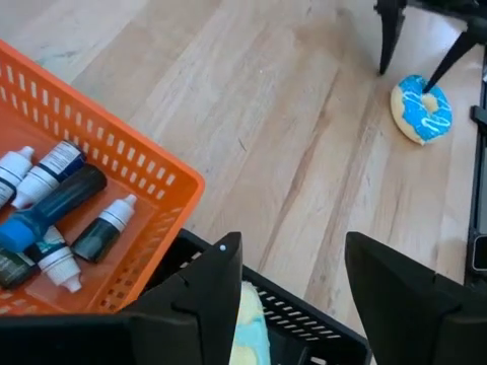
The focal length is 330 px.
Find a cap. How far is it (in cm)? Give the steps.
Location: (40, 183)
Edge pixels: (22, 180), (41, 199)
Span in the image = √((41 − 22)² + (199 − 180)²) = 27 px
Actual span ≈ 1.5 cm
Depth = focal length × actual span / span in the image = 330 × 1.5 / 27 = 18.3 cm
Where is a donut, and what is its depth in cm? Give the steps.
Location: (420, 111)
Edge pixels: (404, 78), (434, 138)
Span in the image = √((434 − 404)² + (138 − 78)²) = 67 px
Actual span ≈ 7.7 cm
Depth = focal length × actual span / span in the image = 330 × 7.7 / 67 = 37.9 cm
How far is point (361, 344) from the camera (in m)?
0.211
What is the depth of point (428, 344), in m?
0.062
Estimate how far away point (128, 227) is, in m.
0.224
